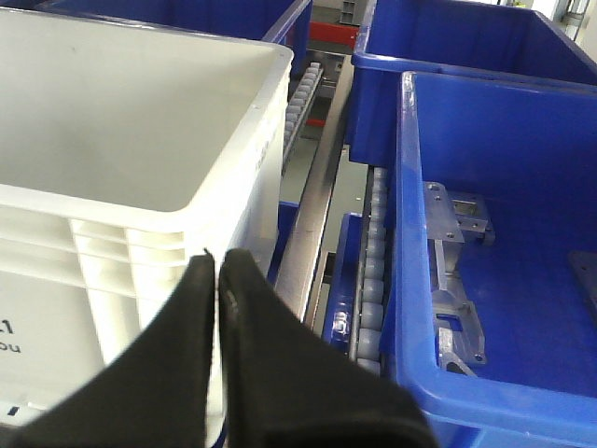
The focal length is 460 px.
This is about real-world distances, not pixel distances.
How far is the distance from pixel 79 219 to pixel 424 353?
173mm

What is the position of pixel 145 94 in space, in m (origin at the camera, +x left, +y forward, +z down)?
(0.142, 0.432, -0.106)

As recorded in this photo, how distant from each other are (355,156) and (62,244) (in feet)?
1.64

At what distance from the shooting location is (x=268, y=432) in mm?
51

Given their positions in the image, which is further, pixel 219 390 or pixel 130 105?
pixel 130 105

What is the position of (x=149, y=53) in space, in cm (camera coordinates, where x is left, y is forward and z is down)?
(13.2, 41.3, -13.8)

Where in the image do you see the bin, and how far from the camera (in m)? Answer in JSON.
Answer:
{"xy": [121, 233], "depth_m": 0.212}

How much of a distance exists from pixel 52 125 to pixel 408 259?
1.270 feet

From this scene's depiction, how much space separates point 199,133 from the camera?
439mm

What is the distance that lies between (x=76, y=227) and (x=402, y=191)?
213 mm

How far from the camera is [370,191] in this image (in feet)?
2.12

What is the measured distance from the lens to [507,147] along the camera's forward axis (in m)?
0.57

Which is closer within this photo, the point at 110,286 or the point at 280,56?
the point at 110,286

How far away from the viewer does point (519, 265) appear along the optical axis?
519 mm

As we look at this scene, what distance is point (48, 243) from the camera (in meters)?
0.22

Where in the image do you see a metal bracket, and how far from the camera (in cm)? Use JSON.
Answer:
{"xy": [450, 287], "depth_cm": 47.5}

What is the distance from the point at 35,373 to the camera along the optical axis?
0.29 meters

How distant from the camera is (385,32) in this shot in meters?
0.91

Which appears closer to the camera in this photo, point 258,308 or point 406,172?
point 258,308
